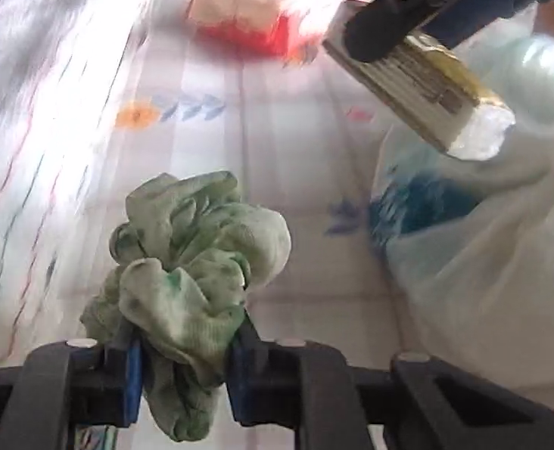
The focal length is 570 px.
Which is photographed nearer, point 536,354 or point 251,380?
point 251,380

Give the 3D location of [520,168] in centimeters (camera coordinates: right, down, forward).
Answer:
(13.1, -2.8, 28.0)

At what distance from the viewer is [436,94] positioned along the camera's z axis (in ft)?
0.555

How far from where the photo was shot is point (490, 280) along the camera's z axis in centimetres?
25.9

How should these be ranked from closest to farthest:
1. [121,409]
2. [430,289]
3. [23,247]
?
[121,409]
[23,247]
[430,289]

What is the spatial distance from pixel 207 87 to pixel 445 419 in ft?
1.421

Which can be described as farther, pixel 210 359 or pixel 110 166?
pixel 110 166

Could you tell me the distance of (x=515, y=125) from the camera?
0.284m

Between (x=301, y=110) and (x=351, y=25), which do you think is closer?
(x=351, y=25)

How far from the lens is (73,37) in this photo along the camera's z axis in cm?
40.5

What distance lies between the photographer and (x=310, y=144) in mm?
420

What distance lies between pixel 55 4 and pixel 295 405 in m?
0.567

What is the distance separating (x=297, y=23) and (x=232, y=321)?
0.450 meters

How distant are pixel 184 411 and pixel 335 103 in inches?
14.91

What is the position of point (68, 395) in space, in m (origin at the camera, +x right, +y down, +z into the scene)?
(-0.032, 0.028, 0.082)

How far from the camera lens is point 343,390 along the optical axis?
8.8cm

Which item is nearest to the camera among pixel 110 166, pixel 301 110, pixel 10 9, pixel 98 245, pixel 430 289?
pixel 430 289

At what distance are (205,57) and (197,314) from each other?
1.444 feet

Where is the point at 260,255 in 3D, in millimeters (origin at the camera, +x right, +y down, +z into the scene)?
(-4, 7, 137)

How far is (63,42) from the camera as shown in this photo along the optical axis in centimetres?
39.3

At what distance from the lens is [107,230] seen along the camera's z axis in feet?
1.089

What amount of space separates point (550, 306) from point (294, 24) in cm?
37.2

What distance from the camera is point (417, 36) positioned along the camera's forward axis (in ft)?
0.579
